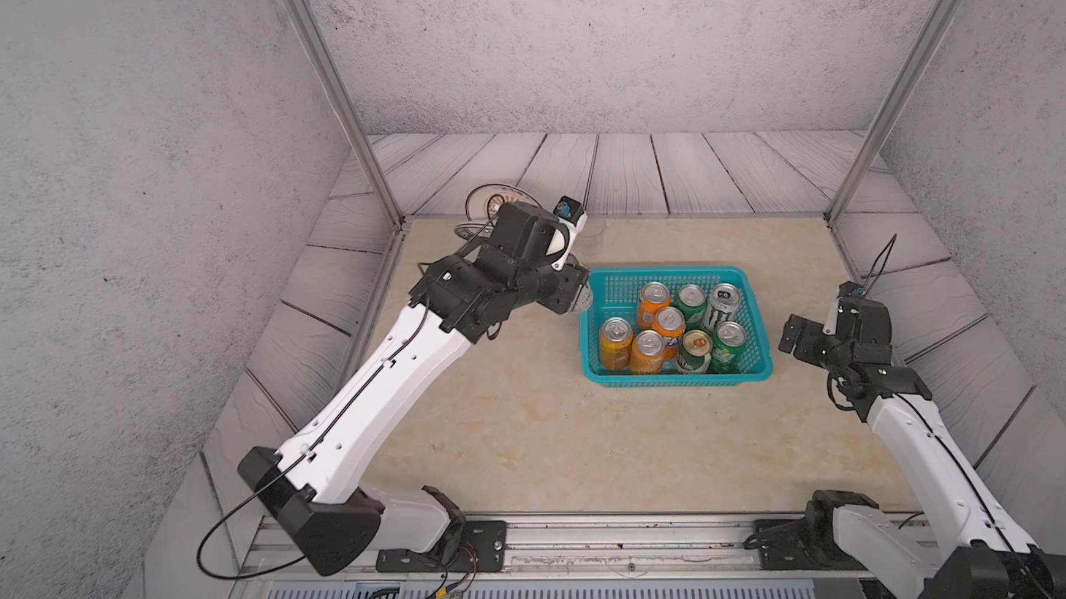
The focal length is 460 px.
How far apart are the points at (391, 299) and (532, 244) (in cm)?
70.7
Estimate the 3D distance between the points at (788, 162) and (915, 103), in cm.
27.5
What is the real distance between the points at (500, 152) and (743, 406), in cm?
77.8
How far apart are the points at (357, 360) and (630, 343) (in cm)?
58.9
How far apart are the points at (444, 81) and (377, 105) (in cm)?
17.1
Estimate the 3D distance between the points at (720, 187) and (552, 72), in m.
0.520
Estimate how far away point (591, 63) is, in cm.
95.3
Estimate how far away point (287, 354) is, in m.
0.830
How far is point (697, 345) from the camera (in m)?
0.861
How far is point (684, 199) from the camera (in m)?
1.236
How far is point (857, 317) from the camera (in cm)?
63.2
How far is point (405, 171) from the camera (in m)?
1.160
